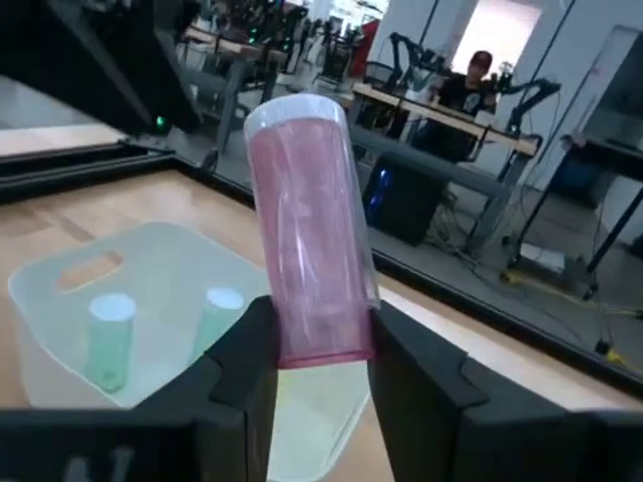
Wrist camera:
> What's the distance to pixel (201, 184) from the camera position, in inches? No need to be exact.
It's roughly 25 in from the lens.
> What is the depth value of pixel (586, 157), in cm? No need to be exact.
The camera is 247 cm from pixel (586, 157).
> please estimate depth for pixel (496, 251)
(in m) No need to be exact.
It's 3.63 m away.
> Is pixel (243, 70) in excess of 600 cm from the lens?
No
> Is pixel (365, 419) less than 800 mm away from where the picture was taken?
Yes
